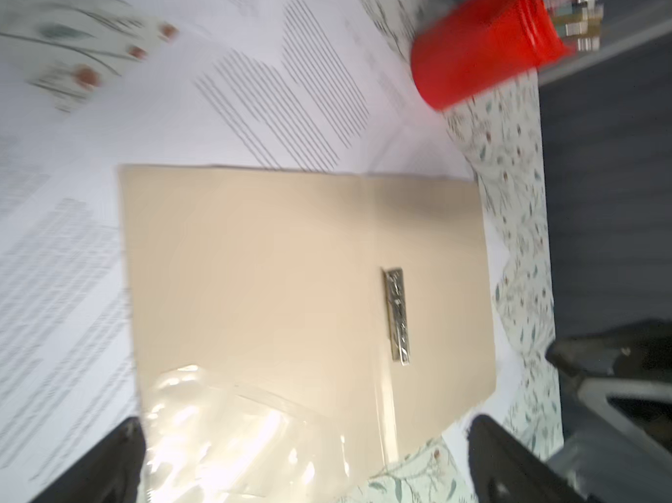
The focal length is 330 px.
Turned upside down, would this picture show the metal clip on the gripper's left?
yes
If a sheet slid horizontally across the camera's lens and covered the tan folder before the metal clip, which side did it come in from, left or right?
left
